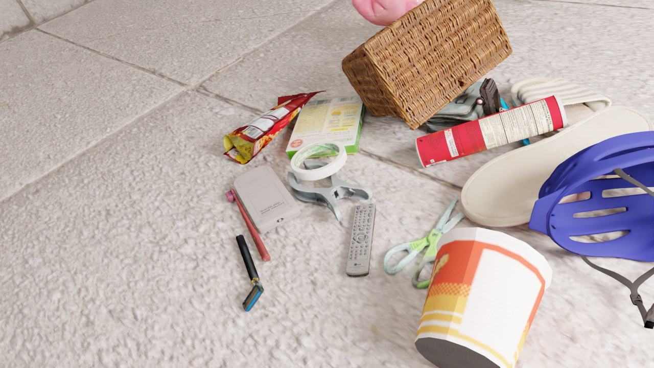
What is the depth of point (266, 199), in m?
0.779
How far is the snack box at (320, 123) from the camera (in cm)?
90.1
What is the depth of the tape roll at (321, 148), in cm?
78.4
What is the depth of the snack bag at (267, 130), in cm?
91.8
